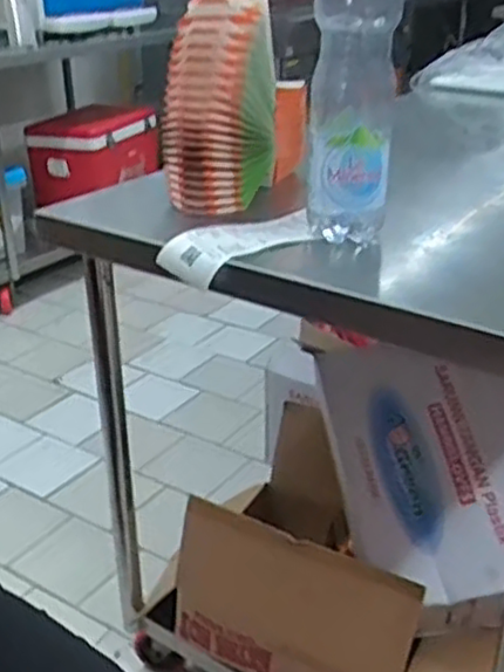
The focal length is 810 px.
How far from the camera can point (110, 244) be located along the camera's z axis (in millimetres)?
970

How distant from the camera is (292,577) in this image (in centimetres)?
108.8

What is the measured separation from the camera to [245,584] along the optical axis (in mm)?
1129

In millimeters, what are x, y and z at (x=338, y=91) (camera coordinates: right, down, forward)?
(94, -267, 888)

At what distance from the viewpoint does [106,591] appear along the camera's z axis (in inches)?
61.63

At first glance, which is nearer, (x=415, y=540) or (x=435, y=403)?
(x=415, y=540)

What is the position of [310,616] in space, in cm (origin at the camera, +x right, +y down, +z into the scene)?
(7.9, 38.2, 109.2)

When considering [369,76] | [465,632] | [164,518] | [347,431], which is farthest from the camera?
[164,518]

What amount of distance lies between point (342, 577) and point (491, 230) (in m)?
0.51

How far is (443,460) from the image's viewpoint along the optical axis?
119.4 centimetres

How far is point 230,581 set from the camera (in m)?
1.14

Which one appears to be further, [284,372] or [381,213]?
[284,372]

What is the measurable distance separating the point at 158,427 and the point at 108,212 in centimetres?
87.9

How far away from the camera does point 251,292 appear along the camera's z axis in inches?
34.02

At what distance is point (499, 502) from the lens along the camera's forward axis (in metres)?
1.13

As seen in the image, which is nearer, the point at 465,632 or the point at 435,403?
the point at 465,632

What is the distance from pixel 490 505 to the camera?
44.47 inches

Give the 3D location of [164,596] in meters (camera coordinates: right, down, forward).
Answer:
(-0.142, 0.424, 1.298)

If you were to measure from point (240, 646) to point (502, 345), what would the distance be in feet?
2.24

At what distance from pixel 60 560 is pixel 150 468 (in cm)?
58.4

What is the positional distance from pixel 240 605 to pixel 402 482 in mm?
292

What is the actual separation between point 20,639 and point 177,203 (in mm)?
549

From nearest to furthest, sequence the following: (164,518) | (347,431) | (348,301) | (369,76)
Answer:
(348,301) → (369,76) → (347,431) → (164,518)
